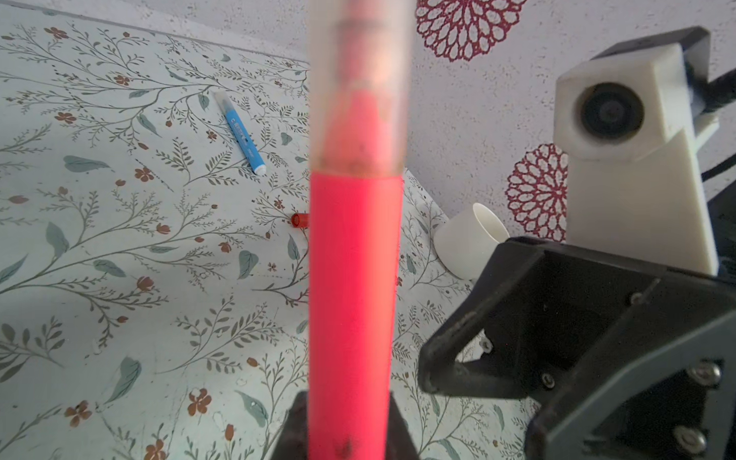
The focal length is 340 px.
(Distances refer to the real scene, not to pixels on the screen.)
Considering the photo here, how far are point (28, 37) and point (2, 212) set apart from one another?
0.21 meters

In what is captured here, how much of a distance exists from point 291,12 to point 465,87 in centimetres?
36.2

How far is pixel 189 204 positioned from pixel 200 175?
4.3 centimetres

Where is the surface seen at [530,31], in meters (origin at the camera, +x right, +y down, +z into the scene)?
(0.277, -0.322, 0.590)

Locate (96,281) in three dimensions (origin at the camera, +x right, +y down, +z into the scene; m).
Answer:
(-0.198, 0.035, 0.238)

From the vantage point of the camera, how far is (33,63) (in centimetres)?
30.0

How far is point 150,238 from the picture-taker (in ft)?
0.92

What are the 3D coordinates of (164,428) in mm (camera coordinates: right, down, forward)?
(-132, 120, 218)

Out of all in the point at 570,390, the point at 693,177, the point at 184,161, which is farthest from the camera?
the point at 184,161

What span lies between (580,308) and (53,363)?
0.950 feet

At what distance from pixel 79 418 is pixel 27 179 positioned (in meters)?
0.17

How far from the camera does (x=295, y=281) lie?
35.4 centimetres

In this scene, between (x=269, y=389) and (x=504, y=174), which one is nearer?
(x=269, y=389)

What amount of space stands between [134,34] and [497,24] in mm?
581

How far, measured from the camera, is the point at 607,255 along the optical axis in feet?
0.50

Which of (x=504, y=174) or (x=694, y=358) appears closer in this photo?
(x=694, y=358)

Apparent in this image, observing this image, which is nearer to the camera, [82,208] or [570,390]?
[570,390]

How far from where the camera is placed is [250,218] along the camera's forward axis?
36.2 centimetres

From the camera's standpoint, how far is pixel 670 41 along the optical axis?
11.6cm

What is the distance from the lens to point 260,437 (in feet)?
0.83

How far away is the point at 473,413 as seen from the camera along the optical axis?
16.07 inches

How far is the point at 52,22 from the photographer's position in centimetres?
34.4

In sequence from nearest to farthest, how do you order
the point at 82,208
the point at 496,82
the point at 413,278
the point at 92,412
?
the point at 92,412 → the point at 82,208 → the point at 413,278 → the point at 496,82
